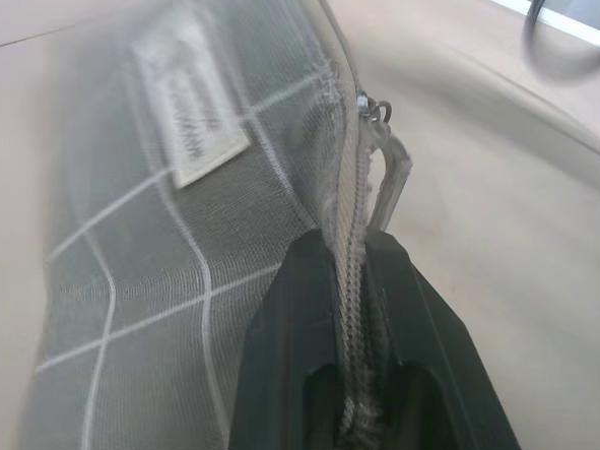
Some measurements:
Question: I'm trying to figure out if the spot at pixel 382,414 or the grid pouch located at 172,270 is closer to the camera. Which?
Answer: The spot at pixel 382,414.

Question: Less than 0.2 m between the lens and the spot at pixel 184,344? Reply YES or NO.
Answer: YES.

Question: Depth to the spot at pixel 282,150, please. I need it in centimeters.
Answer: 11.0 cm.

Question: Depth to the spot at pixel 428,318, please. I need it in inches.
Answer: 2.5 in.

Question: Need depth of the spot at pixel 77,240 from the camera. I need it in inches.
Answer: 5.4 in.

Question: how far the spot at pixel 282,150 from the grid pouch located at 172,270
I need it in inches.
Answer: 1.9 in.

